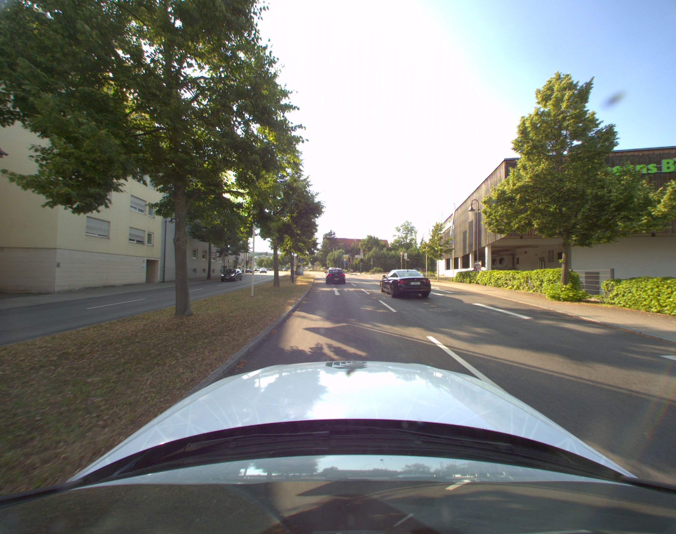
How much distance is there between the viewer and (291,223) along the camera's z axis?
739 inches

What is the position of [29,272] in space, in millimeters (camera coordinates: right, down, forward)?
(-18275, 406, 14747)

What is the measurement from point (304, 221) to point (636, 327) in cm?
1406

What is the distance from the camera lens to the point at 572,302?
9896 millimetres

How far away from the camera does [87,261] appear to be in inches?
666

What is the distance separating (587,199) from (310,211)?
1271 centimetres

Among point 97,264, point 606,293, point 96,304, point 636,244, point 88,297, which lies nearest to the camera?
point 606,293

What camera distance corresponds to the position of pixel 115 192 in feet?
14.5

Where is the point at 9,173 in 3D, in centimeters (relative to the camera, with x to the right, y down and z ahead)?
(-460, -125, 349)

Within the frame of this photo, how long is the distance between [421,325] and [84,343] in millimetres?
7117

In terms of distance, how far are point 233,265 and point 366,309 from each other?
4848 cm

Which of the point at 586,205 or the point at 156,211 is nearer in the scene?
the point at 156,211

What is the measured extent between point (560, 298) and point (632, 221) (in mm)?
3740

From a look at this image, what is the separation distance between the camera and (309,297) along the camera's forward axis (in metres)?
13.0

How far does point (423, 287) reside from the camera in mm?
11485

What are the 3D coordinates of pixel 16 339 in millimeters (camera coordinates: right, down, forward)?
(-7288, 1631, 5643)

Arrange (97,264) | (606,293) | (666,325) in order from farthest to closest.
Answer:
1. (97,264)
2. (606,293)
3. (666,325)

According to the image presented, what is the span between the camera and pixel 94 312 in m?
9.21

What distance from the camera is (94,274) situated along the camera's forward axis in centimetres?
1745

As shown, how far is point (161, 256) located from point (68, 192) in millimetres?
25679

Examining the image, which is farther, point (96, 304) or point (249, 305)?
point (96, 304)

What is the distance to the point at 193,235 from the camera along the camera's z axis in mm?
28032
